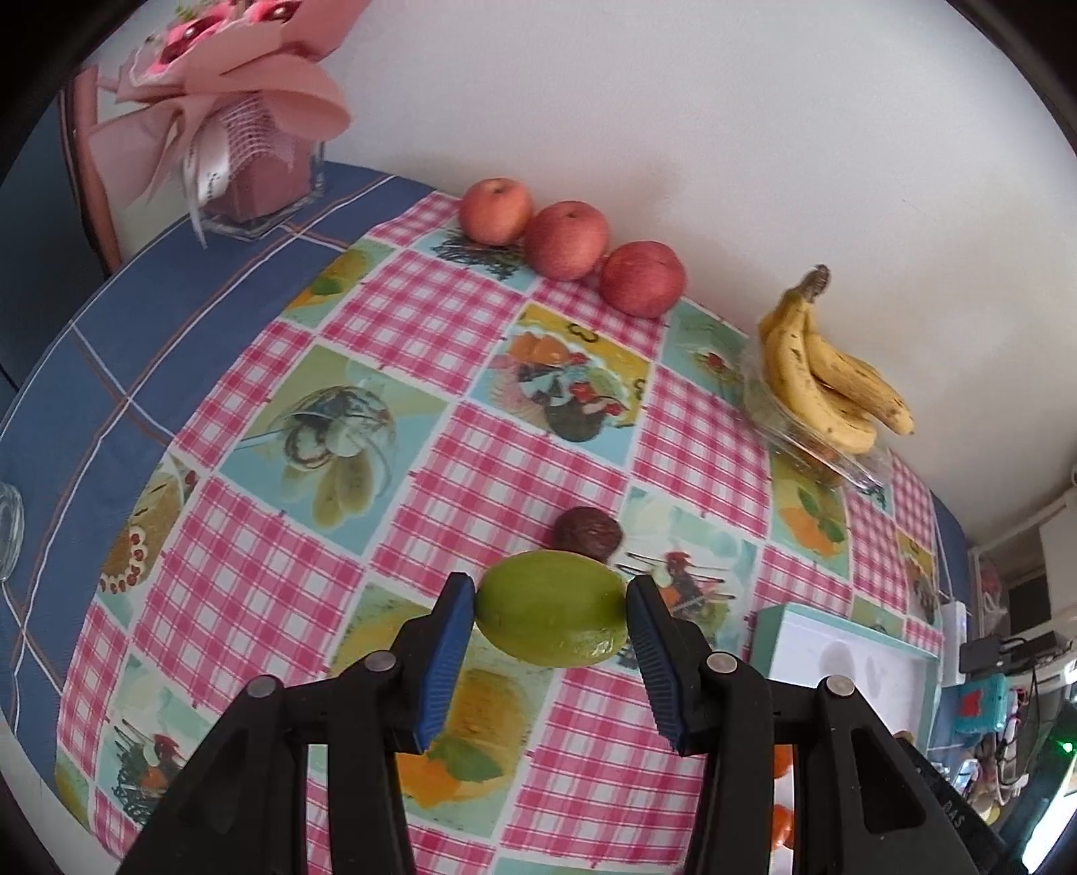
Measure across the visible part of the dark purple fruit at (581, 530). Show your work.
True size ≈ 4.3 cm
Opposite edges: (553, 522), (622, 542)
Size in pixels = √((622 − 553)² + (542 − 522)²) = 72 px
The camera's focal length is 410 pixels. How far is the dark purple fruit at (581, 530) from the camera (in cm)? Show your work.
Distance = focal length × true size ÷ size in pixels = 410 × 4.3 ÷ 72 = 24.5 cm
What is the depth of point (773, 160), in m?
0.26
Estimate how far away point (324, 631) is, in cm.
18.8
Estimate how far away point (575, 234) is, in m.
0.32
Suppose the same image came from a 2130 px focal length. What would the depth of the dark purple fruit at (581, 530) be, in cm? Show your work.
Distance = focal length × true size ÷ size in pixels = 2130 × 4.3 ÷ 72 = 127.2 cm
